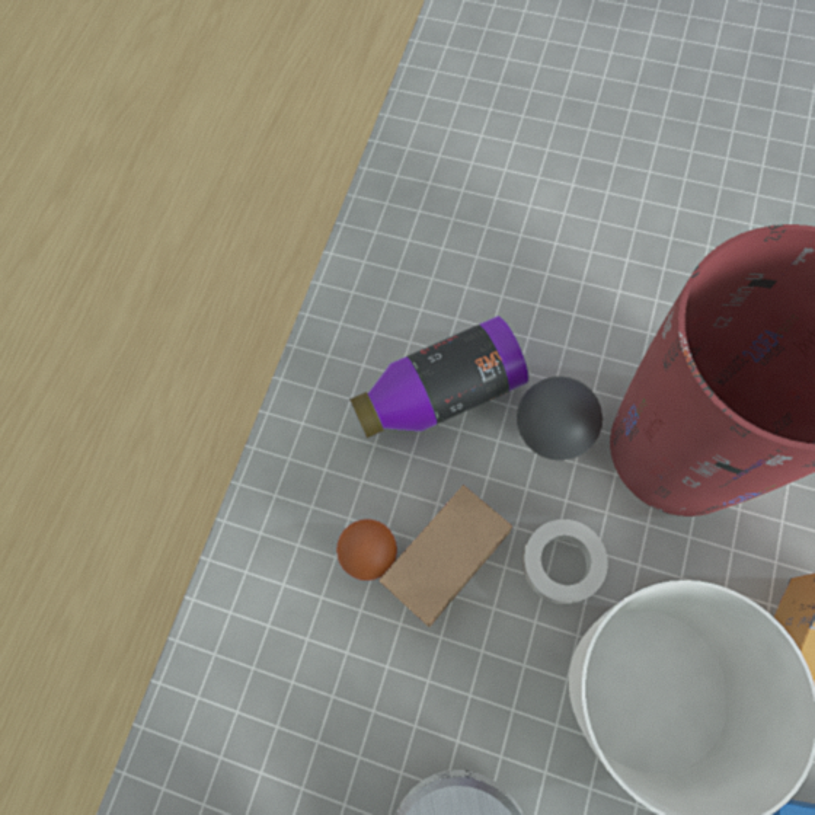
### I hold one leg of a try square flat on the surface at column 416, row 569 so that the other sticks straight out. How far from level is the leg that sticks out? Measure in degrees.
90

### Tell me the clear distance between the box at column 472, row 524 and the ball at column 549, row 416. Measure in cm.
4.8

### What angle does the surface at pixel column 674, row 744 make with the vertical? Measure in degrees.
90

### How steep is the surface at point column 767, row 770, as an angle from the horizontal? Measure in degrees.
86

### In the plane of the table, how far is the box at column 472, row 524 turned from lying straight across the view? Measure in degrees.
48

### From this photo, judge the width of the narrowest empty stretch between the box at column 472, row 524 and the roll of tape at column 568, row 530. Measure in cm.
1.3

